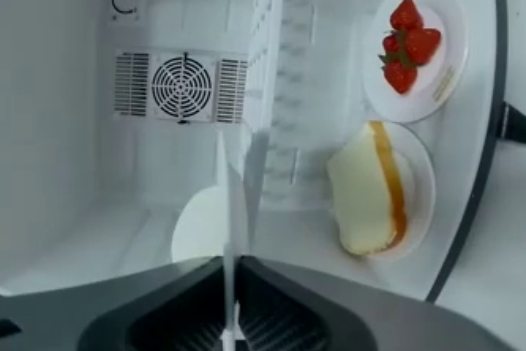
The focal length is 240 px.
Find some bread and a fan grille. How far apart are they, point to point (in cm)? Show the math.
Bread: at (367, 171), depth: about 23.9 cm
Fan grille: at (180, 84), depth: about 30.6 cm
Difference in the image plane: about 24.1 cm
Depth difference = 30.6 - 23.9 = 6.7 cm
Total distance = sqrt(difference in the image plane^2 + depth difference^2) = sqrt(24.1^2 + 6.7^2) = 25.0 cm
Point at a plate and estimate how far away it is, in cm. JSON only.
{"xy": [436, 3], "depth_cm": 17.3}
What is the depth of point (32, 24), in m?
0.175
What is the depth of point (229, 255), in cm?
10.1
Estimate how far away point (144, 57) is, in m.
0.307
